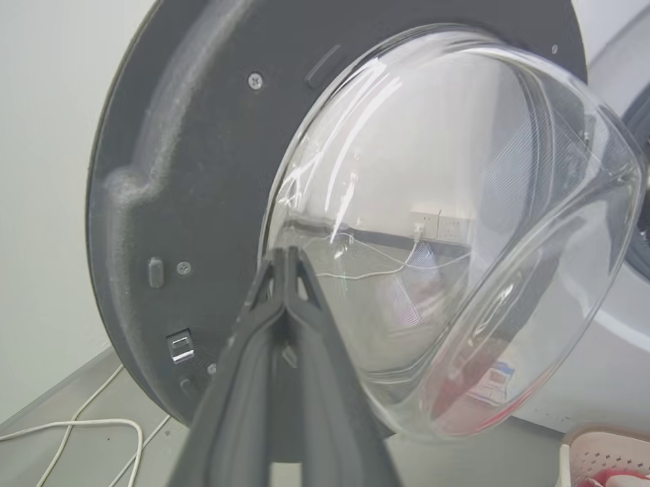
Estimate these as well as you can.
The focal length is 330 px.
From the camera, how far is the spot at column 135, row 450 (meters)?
The spot at column 135, row 450 sits about 0.638 meters away.

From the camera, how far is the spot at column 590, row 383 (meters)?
The spot at column 590, row 383 sits about 0.514 meters away.

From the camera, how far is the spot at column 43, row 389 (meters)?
The spot at column 43, row 389 sits about 0.746 meters away.

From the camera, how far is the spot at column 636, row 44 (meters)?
The spot at column 636, row 44 sits about 0.343 meters away.

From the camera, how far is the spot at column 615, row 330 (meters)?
The spot at column 615, row 330 sits about 0.466 meters away.

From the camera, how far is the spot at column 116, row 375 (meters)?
The spot at column 116, row 375 sits about 0.816 meters away.

